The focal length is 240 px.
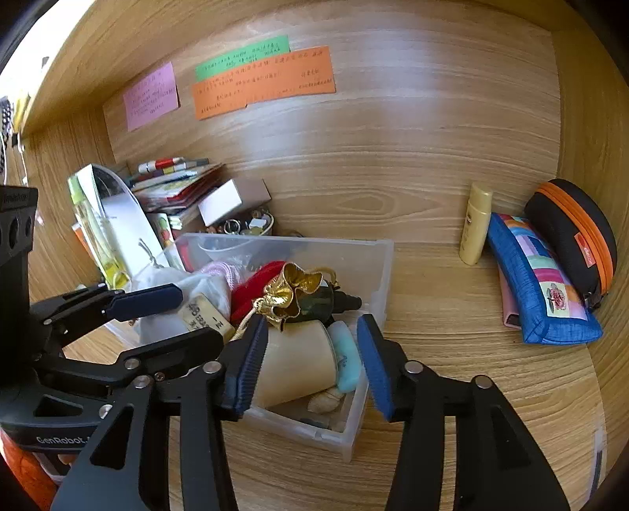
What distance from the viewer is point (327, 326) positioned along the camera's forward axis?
18.8 centimetres

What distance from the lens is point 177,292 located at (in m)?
0.147

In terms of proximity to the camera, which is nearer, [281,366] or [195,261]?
[281,366]

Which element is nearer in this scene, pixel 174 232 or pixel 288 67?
pixel 288 67

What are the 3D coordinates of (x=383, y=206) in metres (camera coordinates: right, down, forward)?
(0.097, -0.073, 0.309)

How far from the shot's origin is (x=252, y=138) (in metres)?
0.298

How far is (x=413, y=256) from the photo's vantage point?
303 millimetres

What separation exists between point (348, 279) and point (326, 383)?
0.112m

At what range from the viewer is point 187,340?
0.100 metres

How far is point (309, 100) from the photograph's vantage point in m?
0.251

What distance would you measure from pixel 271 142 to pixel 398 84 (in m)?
0.181

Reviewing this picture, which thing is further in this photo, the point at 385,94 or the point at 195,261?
the point at 195,261

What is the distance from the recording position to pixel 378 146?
0.265 meters

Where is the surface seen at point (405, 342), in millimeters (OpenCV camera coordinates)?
(87, 75, 202)

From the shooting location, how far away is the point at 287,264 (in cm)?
15.1

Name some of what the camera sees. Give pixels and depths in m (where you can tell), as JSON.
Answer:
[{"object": "yellow bottle", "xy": [476, 224], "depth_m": 0.235}, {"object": "blue patchwork pencil case", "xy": [539, 283]}, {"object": "mint eraser", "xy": [348, 366], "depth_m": 0.160}, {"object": "orange zip", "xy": [578, 213]}]

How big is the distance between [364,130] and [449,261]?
0.199 m

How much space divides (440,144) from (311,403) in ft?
0.999
